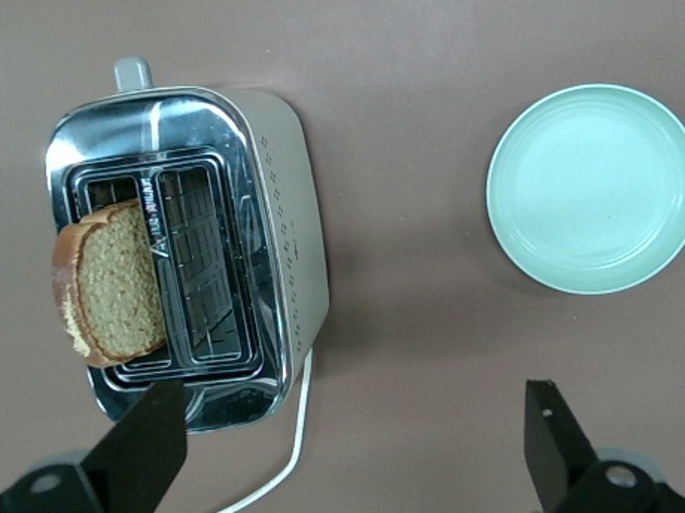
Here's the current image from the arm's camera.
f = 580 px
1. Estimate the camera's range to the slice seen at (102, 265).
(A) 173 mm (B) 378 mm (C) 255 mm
(B)
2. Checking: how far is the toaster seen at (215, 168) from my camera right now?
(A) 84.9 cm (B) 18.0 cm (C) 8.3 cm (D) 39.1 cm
(D)
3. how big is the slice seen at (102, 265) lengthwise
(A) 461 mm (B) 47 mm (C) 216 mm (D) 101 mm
(D)
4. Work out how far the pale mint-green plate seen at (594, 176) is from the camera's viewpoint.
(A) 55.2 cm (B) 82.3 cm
(A)
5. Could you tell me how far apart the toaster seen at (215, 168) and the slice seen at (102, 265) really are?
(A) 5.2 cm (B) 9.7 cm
(B)
